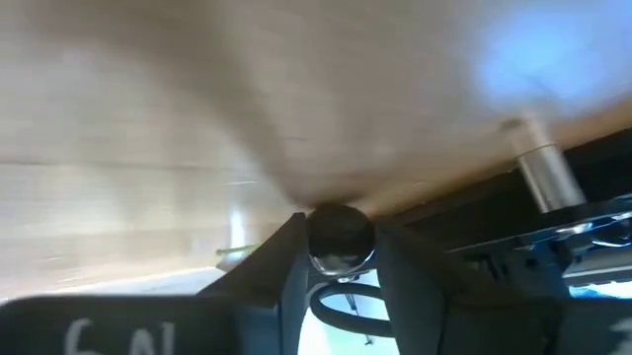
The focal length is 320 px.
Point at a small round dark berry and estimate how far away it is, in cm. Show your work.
Location: (340, 240)
Edges: (341, 205), (341, 275)
Apparent size = 275 - 205 = 70 px
True size ≈ 2.5 cm
Depth = focal length · true size / apparent size = 320 · 2.5 / 70 = 11.4 cm
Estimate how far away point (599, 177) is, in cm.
10.4
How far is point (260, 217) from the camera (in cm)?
11.1
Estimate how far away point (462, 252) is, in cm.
12.9
